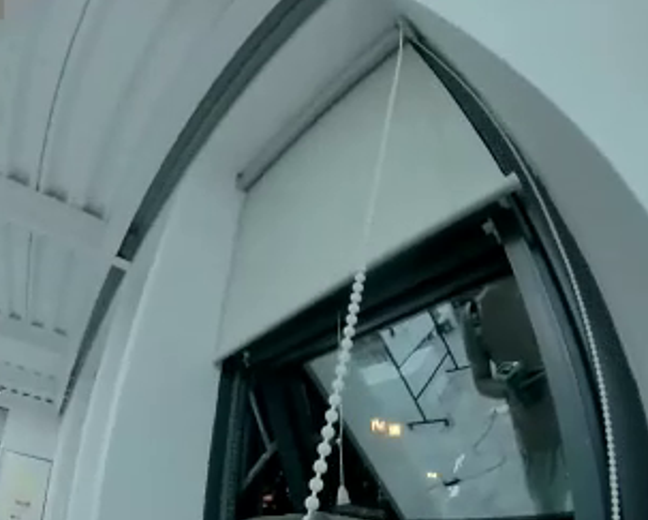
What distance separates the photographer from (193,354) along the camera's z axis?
755 millimetres

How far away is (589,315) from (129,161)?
6.097ft

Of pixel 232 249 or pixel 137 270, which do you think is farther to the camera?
pixel 137 270

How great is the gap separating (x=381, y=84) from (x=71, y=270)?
2.409 meters

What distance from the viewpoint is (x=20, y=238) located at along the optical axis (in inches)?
70.20

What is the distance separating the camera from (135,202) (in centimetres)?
148.3

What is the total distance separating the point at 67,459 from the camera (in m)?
1.958

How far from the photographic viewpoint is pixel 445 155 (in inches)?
21.89

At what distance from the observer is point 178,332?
29.82 inches

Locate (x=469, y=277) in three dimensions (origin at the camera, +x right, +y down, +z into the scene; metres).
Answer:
(0.241, 0.020, 0.522)

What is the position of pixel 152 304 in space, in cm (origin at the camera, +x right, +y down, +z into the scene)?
(-42.7, 9.6, 74.6)

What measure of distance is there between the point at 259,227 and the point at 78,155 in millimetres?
1262

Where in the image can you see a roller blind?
(326, 221)

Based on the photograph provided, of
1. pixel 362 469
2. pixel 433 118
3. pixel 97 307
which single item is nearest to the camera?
pixel 433 118

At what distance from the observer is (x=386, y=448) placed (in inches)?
39.58

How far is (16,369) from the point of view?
3418mm

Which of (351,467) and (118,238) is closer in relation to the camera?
(351,467)

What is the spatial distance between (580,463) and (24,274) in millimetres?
3202
